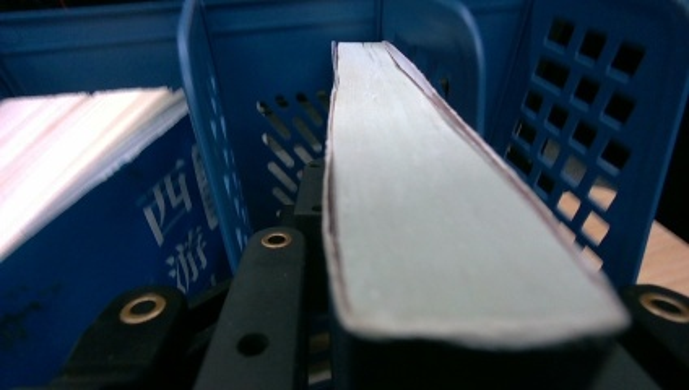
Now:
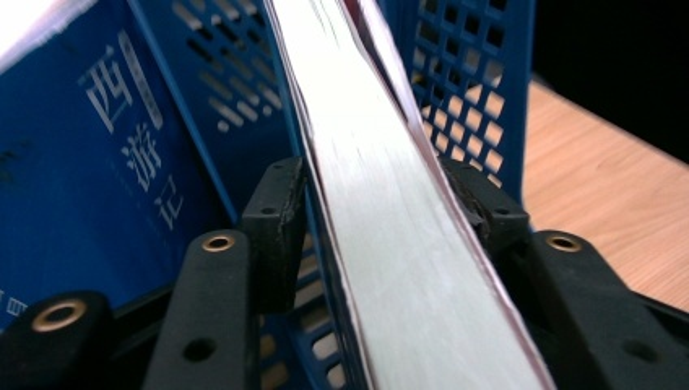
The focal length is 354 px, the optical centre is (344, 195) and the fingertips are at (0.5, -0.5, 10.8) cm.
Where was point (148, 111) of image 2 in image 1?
[206, 213]
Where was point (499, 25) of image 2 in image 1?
[620, 139]
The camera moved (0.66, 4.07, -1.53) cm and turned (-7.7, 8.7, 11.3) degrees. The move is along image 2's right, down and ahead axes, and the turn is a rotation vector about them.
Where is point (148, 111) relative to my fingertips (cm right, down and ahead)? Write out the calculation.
Match in image 1: (206, 213)
Lens distortion: small
With the camera's turn undone = (206, 213) rotated by (7.7, -8.7, -11.3) degrees = (143, 199)
Parallax in y = 199 - 111 = 88 px
Pixels from centre = 199 - 195 = 4 px
Depth = (focal length * move down - pixels from centre * move ahead) / parallax = (354 * 4.07 - 4 * (-1.53)) / 88 = (1440.78 - (-6.12)) / 88 = 1446.9 / 88 = 16.4 cm
Right of the camera = (x - centre x) * depth / focal length = (148 - 344) * 16.4 / 354 = -9.1 cm
Down from the camera = (y - centre y) * depth / focal length = (111 - 195) * 16.4 / 354 = -3.9 cm
From the fingertips = (right, down, depth) - fingertips = (-9.1, -3.9, 16.4) - (0.5, -0.5, 10.8) = (-9.6, -3.4, 5.6) cm
Is that point where the fingertips would close? no
